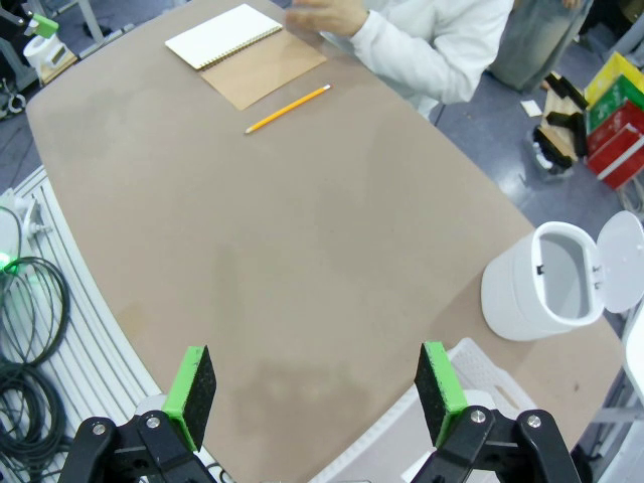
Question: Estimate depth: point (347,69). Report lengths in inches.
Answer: 25.0

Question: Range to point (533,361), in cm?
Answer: 47.4

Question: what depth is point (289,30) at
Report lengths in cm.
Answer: 66.4

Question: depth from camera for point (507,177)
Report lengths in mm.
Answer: 1680

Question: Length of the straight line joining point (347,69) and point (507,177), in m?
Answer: 1.379

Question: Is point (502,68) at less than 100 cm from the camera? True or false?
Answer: false

